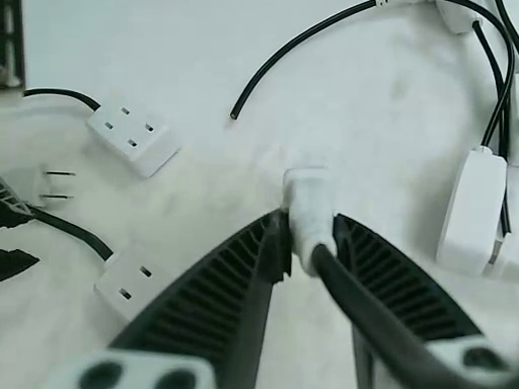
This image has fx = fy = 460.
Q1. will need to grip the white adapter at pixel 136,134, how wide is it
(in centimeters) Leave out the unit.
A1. 2.8

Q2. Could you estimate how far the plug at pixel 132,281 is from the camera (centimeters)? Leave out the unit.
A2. 21.8

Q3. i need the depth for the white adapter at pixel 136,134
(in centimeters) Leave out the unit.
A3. 25.0

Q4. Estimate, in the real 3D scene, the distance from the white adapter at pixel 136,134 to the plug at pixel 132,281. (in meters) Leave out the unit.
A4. 0.078

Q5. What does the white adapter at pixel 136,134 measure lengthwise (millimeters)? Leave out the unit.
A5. 48

